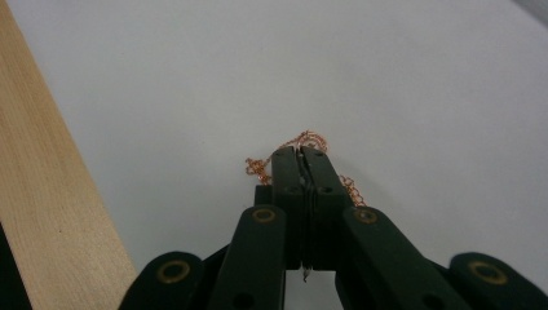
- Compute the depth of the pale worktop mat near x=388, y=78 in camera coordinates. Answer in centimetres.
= 13
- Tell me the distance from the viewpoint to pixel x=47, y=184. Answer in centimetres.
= 14
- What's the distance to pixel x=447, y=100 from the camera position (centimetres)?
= 12
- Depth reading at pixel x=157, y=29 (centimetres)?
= 14
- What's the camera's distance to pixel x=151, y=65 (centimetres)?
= 14
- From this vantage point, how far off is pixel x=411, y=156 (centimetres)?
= 12
